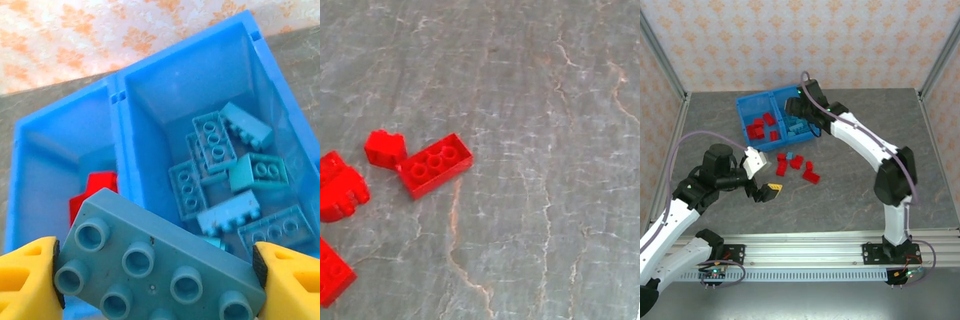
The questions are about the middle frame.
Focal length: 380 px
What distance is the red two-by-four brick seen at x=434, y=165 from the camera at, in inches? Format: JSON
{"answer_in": 14}

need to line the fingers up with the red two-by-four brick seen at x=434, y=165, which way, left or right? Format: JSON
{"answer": "left"}

